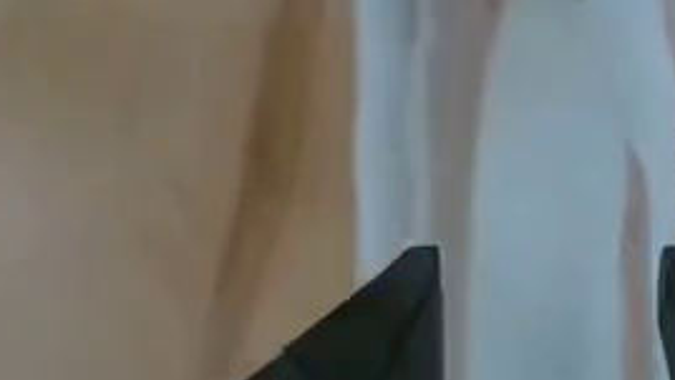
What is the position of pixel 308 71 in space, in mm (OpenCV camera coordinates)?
(-5, -24, 168)

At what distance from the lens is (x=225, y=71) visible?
0.536 ft

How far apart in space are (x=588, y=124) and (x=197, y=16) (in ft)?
0.291

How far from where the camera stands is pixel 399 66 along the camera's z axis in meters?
0.174

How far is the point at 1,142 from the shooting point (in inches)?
5.85

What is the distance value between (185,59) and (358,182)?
0.041 meters

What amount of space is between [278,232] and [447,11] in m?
0.065

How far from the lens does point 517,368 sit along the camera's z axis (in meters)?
0.160

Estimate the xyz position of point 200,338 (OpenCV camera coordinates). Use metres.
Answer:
(-0.023, 0.025, 0.147)

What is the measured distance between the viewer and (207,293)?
150 mm

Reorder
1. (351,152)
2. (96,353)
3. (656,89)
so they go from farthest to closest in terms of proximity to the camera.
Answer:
(656,89)
(351,152)
(96,353)

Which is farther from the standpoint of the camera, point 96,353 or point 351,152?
point 351,152

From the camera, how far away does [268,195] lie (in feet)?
0.520

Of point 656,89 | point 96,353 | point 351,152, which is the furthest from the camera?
point 656,89

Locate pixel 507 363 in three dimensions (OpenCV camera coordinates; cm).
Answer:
(3.4, 3.4, 16.0)

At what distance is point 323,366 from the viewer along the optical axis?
0.245 ft

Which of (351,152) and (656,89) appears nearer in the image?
(351,152)

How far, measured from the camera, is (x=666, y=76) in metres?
0.194

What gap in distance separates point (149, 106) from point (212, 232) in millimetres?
26

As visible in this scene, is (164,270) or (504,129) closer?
(164,270)

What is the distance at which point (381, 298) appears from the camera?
0.296ft

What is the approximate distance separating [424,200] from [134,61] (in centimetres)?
6.1

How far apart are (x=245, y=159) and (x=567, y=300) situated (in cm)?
7.2
